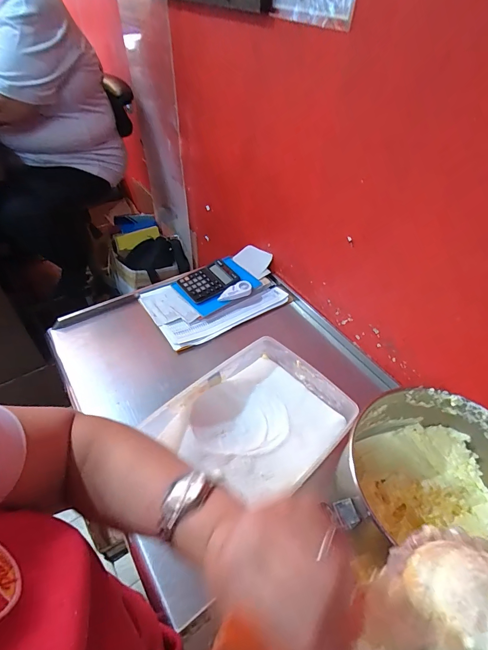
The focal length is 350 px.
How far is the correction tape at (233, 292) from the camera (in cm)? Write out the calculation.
Endpoints: (218, 298), (252, 288)
Actual span ≈ 9.2 cm
Span in the image = sqrt((252 - 218)^2 + (298 - 288)^2) = 35 px
Distance from the camera = focal length * actual span / span in the image = 350 * 9.2 / 35 = 92.0 cm
